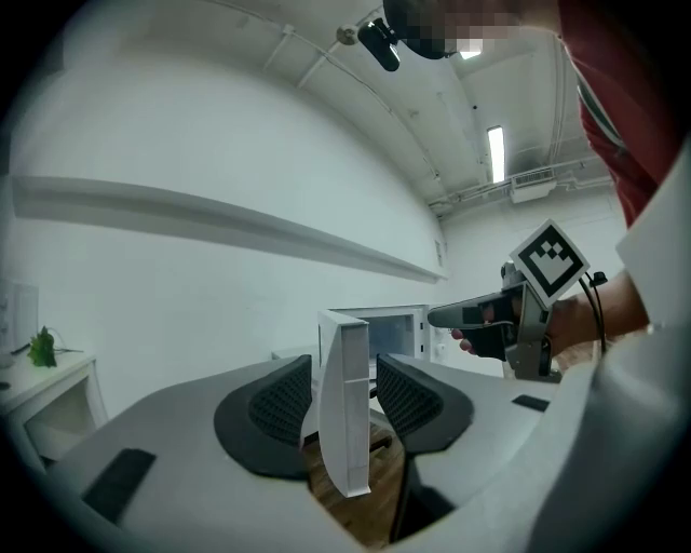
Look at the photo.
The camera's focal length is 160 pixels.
> What distance is the surface at (340, 254) from the camera at (centimeters)? Say it as you would aloud.
one hundred twenty-eight centimetres
> Estimate the distance from the camera to the surface at (457, 221). (in centimeters) Say it as you would aloud.
three hundred thirty-eight centimetres
> Which one is farther, camera-wise: the surface at (479, 305) or the surface at (307, 277)?
the surface at (307, 277)
